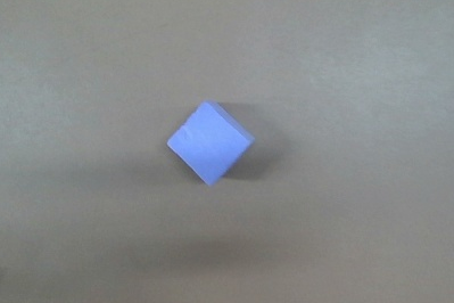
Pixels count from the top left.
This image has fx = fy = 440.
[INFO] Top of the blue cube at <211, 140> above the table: 5.9cm
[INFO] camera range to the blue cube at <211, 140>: 42.2cm
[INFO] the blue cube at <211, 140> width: 6.0cm
